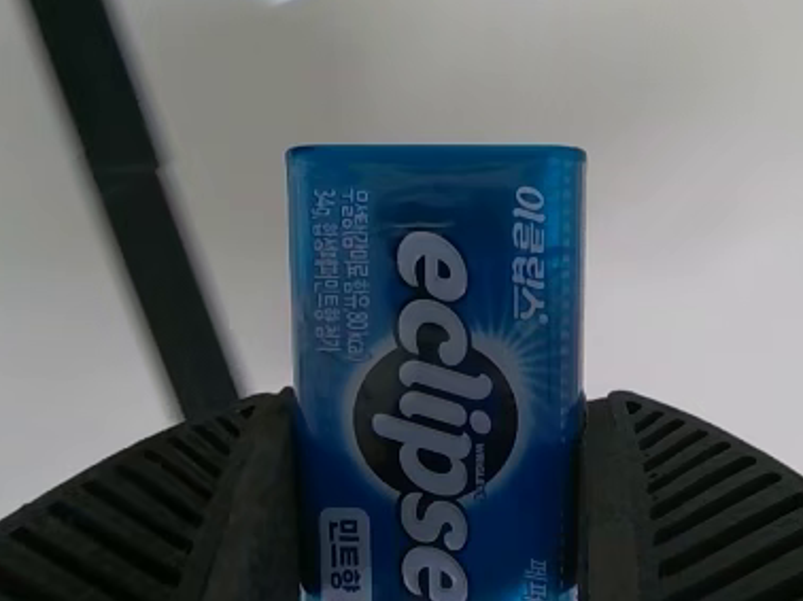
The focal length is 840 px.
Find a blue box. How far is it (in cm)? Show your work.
Pixel: (432, 255)
Edges: (298, 428), (578, 428)
Apparent span = 578 − 298 = 280 px
Physical span ≈ 3.5 cm
Distance from the camera = focal length × physical span ÷ apparent span = 840 × 3.5 ÷ 280 = 10.5 cm
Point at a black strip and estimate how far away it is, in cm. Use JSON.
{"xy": [69, 11], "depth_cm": 19.6}
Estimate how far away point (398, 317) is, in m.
0.101
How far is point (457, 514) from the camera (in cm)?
10.4
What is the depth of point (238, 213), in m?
0.201
